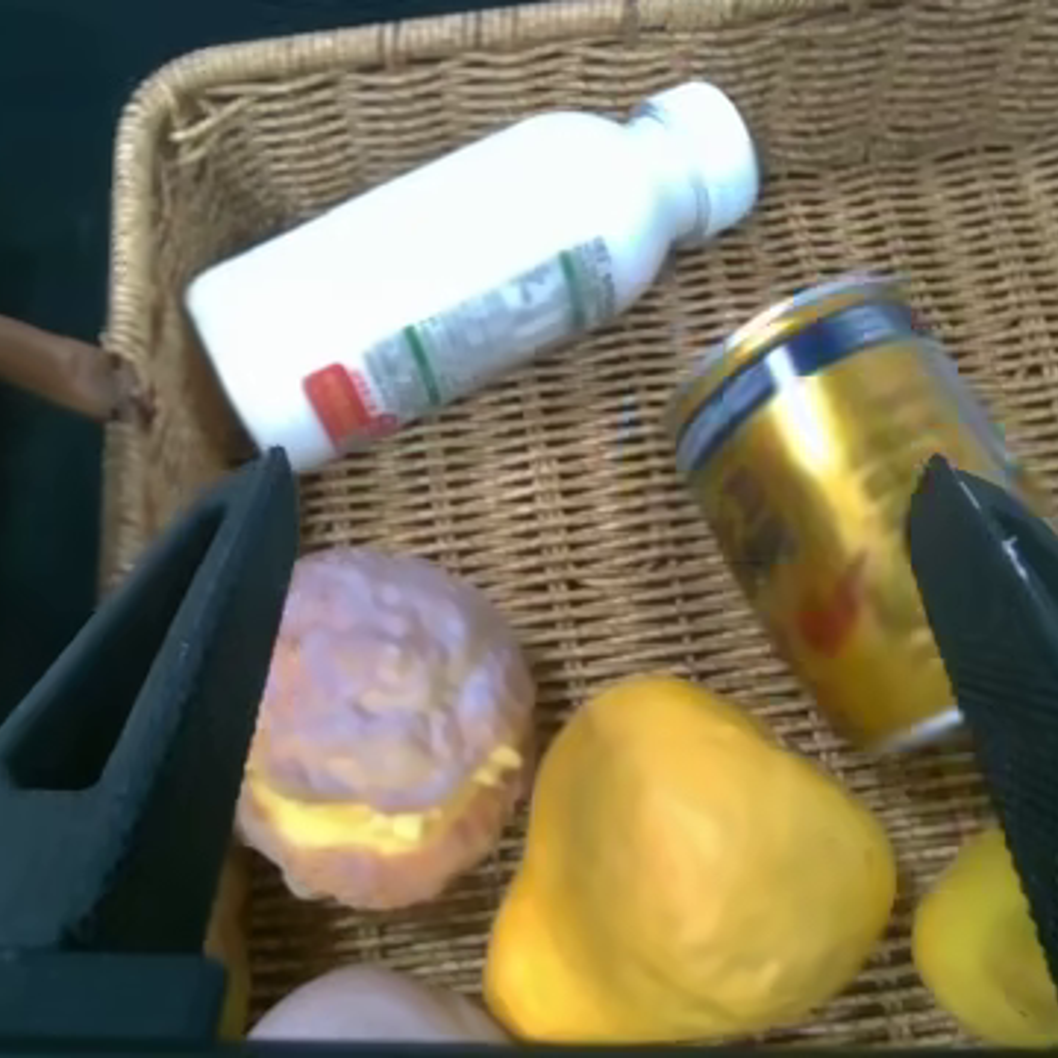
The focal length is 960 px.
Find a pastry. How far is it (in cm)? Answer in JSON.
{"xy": [380, 721], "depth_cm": 18.9}
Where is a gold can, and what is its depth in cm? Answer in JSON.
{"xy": [844, 545], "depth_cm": 19.8}
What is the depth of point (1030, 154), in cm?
30.3
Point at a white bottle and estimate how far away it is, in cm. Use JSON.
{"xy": [474, 265], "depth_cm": 23.7}
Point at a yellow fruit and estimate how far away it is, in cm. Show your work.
Position in the image: (683, 865)
Opposite edges: (527, 837), (876, 942)
Apparent size = sqrt((876 - 527)^2 + (942 - 837)^2) = 364 px
Physical size: about 6.9 cm
Distance = focal length * physical size / apparent size = 960 * 6.9 / 364 = 18.2 cm
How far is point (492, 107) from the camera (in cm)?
26.2
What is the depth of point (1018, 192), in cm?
29.9
